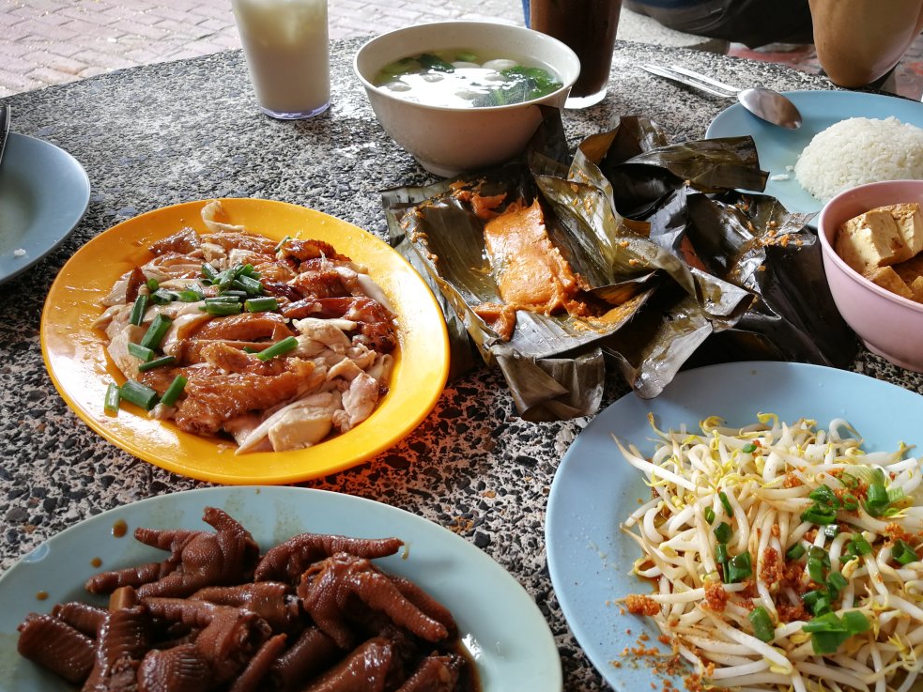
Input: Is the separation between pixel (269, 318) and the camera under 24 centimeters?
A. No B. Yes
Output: A
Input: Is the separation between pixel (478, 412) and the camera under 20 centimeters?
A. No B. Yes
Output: A
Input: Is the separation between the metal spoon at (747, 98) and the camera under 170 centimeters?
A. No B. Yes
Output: B
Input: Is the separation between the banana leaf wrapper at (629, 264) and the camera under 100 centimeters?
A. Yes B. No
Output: A
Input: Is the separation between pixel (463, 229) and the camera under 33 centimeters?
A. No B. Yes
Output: A
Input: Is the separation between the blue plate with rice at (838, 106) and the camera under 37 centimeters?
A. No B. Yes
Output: A
